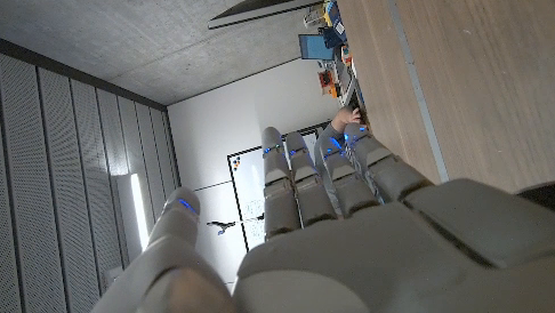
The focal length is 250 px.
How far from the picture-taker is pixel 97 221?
154.6cm

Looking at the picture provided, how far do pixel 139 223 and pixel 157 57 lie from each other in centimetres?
111.3

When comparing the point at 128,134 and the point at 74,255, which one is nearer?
the point at 74,255

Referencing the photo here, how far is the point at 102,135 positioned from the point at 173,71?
699mm

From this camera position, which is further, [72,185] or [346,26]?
[72,185]

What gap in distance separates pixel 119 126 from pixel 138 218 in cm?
68.9

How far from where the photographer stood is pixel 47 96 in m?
1.389

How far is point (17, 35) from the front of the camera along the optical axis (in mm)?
1220

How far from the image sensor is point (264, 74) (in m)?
2.465

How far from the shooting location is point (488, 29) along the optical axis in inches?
7.02

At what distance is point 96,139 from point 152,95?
734 millimetres

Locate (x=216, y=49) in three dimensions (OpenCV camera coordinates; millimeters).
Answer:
(-470, -741, 1878)

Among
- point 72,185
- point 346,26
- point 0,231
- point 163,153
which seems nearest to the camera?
point 346,26

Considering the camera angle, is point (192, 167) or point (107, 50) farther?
point (192, 167)

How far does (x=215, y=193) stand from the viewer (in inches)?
97.06

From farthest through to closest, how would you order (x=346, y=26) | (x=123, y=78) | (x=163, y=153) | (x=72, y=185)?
(x=163, y=153), (x=123, y=78), (x=72, y=185), (x=346, y=26)

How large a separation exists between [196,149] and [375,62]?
231.5 centimetres

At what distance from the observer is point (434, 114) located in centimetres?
27.8

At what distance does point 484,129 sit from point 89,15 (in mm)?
1675

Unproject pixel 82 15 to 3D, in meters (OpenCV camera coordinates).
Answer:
(-1.013, -0.672, 1.227)

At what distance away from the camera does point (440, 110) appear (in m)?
0.263

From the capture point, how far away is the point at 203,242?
245.1 centimetres

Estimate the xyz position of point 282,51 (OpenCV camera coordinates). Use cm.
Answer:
(3.2, -83.1, 220.4)
